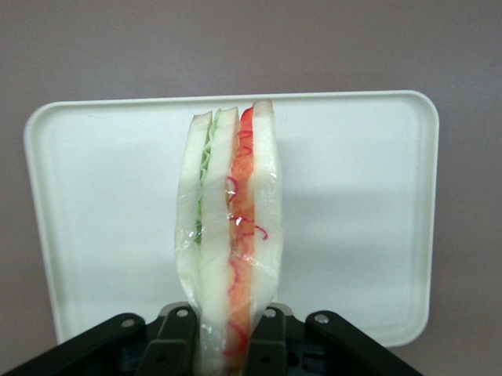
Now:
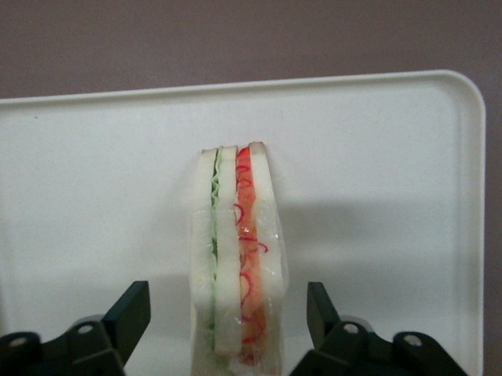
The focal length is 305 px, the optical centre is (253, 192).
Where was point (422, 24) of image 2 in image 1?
[395, 53]
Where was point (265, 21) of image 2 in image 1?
[276, 46]
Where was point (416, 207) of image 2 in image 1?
[386, 194]
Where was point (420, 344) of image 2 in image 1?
on the gripper
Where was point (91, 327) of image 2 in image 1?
on the gripper
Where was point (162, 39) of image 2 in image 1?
[195, 56]
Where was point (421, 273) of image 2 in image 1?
[388, 244]
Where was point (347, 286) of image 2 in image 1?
[332, 253]
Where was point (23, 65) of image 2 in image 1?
[82, 73]
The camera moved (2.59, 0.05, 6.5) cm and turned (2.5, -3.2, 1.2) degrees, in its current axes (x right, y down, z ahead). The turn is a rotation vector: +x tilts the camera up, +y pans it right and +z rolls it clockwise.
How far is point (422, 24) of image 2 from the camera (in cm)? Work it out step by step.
Same point in image 1: (395, 53)
Lens distortion: small
Without the rotation = (395, 53) rotated by (-2.5, 3.2, -1.2) degrees = (410, 62)
Parallax in y = 62 − 24 = 38 px
Pixels from centre = 62 − 192 = -130 px
Depth = (focal length × move down − pixels from centre × move ahead) / parallax = (305 × 0.05 − (-130) × 6.5) / 38 = (15.25 − (-845)) / 38 = 860.25 / 38 = 22.6 cm
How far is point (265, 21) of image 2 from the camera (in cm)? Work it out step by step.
Same point in image 1: (276, 46)
Lens distortion: small
Without the rotation = (276, 46) rotated by (-2.5, 3.2, -1.2) degrees = (290, 61)
Parallax in y = 61 − 21 = 40 px
Pixels from centre = 61 − 192 = -131 px
Depth = (focal length × move down − pixels from centre × move ahead) / parallax = (305 × 0.05 − (-131) × 6.5) / 40 = (15.25 − (-851.5)) / 40 = 866.75 / 40 = 21.7 cm
